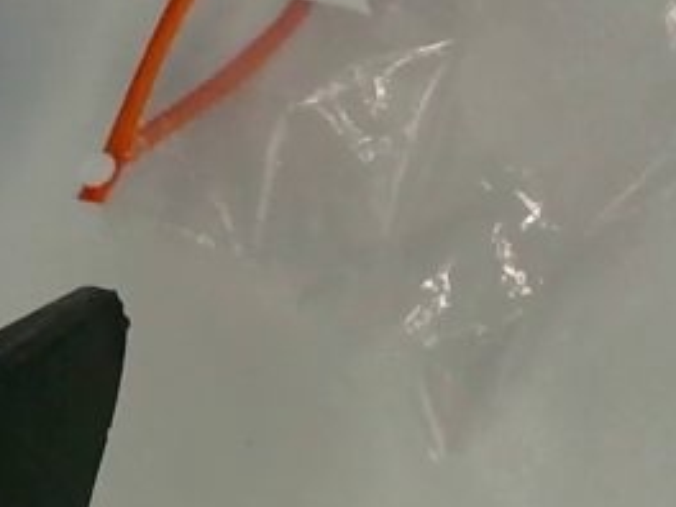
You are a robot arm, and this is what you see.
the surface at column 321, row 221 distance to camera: 47.6 cm
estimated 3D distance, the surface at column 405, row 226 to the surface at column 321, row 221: 4.0 cm
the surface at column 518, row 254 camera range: 45.3 cm
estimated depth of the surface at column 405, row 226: 46.7 cm
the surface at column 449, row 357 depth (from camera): 44.6 cm
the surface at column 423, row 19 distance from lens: 49.8 cm
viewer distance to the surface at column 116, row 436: 46.6 cm
